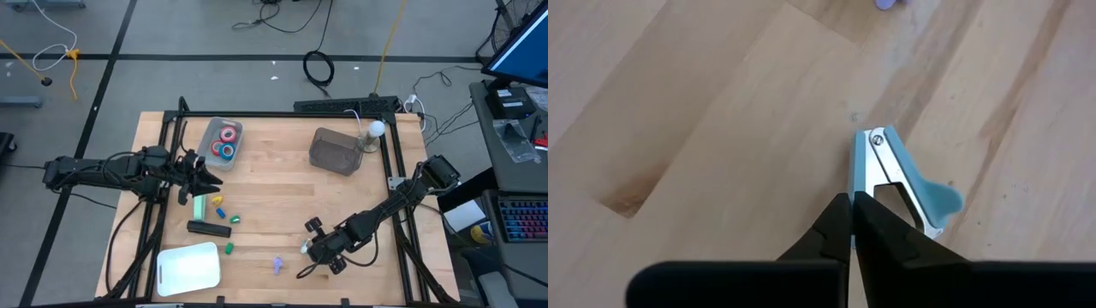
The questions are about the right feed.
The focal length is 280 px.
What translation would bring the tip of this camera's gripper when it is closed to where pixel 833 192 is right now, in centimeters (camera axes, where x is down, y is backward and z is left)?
(-0.1, -2.7, 0.5)

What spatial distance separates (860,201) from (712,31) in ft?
0.361

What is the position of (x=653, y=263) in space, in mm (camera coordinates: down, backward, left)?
(47, -122, 75)

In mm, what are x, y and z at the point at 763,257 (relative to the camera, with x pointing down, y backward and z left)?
(47, -129, 28)

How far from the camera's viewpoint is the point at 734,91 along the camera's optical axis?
0.135 meters

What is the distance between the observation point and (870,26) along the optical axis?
0.485 ft

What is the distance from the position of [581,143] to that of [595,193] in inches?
0.90

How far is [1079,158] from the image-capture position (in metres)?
0.158

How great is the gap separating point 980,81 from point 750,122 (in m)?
0.127

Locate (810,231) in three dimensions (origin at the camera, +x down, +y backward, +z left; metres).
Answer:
(0.019, -0.072, 0.003)

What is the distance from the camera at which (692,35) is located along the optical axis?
134 millimetres

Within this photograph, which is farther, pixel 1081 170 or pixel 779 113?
pixel 1081 170

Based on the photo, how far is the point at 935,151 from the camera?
14.6 cm

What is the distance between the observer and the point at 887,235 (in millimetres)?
70

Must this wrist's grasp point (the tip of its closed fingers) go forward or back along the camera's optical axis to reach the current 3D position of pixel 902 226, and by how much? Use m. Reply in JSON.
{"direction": "back", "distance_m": 0.034}

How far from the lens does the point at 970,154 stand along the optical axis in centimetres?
14.9

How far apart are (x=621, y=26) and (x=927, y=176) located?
16.7 cm

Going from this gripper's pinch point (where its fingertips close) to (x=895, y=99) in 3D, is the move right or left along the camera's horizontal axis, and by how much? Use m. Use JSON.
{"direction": "right", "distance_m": 0.028}

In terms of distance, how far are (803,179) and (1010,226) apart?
114 mm

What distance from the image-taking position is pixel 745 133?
13.3 cm

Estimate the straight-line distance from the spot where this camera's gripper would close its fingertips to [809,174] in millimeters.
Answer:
33

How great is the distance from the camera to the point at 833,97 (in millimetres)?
141

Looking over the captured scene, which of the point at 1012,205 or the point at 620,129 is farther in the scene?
the point at 1012,205

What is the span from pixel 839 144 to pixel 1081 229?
0.475 ft

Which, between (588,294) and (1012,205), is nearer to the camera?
(588,294)
